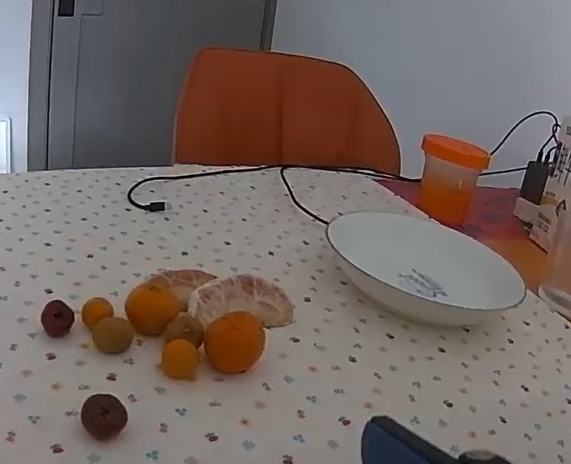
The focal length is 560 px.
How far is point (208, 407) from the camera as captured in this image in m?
0.331

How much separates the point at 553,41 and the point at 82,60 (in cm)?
145.8

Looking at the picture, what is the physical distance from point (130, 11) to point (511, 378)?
175.4 cm

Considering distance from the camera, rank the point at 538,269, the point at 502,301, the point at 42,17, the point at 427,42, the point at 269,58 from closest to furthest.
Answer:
1. the point at 502,301
2. the point at 538,269
3. the point at 269,58
4. the point at 427,42
5. the point at 42,17

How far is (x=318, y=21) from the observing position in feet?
5.899

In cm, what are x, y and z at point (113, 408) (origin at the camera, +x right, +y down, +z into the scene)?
(-9.4, 9.8, 28.4)

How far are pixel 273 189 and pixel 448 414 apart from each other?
44.6 cm

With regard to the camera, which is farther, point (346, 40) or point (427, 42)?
point (346, 40)

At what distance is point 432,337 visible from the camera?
468mm

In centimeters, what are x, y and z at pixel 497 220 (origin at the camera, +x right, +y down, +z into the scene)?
(34.8, -2.5, 85.7)

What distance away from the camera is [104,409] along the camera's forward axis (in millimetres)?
282

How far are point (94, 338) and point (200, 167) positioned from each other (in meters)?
0.466

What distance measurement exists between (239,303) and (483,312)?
8.18 inches

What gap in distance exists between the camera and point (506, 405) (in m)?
0.392

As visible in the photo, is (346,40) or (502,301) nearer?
(502,301)

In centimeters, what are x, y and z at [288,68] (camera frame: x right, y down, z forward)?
(1.4, -33.1, 109.3)

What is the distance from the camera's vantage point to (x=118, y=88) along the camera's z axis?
185.6 centimetres

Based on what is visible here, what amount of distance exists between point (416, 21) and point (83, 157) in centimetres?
122.3

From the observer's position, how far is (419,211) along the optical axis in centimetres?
76.6

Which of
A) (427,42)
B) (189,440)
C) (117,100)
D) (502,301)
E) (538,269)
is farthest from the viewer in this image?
(117,100)

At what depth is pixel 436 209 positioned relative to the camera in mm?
779

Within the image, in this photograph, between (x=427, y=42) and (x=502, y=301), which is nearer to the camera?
(x=502, y=301)

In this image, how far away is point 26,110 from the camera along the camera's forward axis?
1719 millimetres
